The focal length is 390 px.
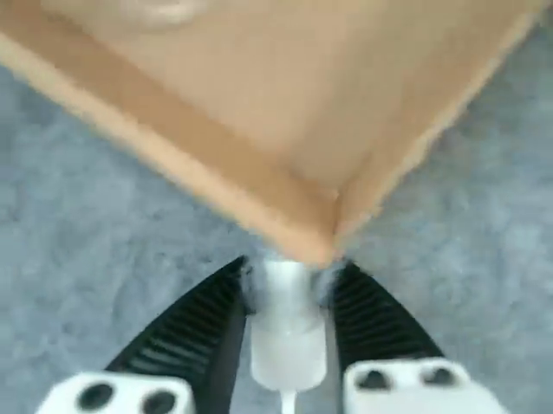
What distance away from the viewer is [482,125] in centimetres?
10.7

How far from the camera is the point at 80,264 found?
0.14 m

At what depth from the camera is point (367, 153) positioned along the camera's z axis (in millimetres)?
110

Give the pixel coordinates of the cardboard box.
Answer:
[320, 237]

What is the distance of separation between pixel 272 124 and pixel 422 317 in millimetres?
75

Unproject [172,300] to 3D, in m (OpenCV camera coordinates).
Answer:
(-0.035, 0.032, 0.133)

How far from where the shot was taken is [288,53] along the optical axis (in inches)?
4.24

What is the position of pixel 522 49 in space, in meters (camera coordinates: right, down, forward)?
(0.064, -0.041, 0.101)

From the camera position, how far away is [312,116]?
111 mm

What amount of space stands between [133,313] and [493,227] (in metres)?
0.12

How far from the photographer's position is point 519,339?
0.392 feet

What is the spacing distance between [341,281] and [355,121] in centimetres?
4.6

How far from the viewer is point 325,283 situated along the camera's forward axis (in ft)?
0.38

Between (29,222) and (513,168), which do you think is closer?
(513,168)

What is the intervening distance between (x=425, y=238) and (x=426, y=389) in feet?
0.17

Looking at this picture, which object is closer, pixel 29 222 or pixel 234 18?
pixel 234 18

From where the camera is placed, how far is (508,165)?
10.8cm
